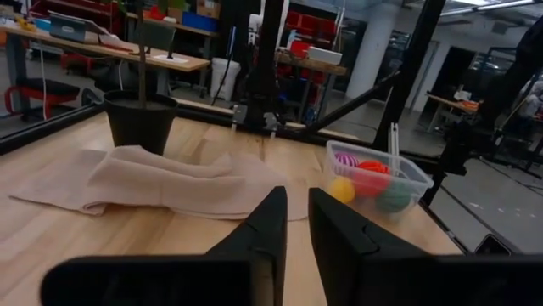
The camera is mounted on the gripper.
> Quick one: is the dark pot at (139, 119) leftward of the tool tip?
yes
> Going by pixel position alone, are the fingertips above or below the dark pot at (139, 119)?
below
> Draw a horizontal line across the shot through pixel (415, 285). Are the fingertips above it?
yes
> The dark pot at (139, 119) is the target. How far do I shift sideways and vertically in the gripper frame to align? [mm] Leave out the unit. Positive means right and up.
[-225, -40]
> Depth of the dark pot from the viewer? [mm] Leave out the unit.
437
